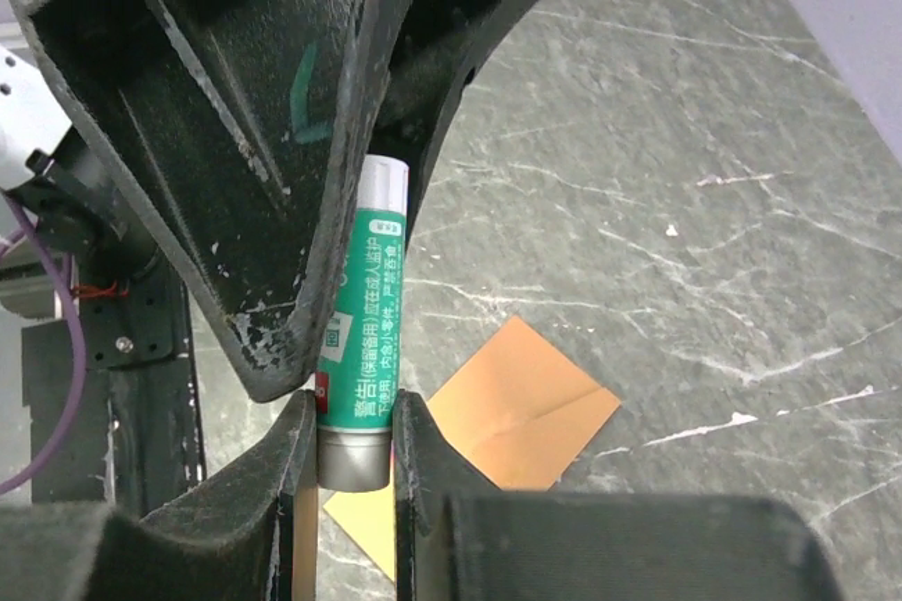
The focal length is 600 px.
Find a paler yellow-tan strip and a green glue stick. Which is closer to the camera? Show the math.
Paler yellow-tan strip: pixel (361, 525), depth ≈ 43.0 cm
Green glue stick: pixel (375, 292), depth ≈ 13.1 cm
Comparison: 13.1 < 43.0
Answer: green glue stick
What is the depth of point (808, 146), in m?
0.60
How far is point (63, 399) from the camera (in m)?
0.45
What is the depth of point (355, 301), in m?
0.13
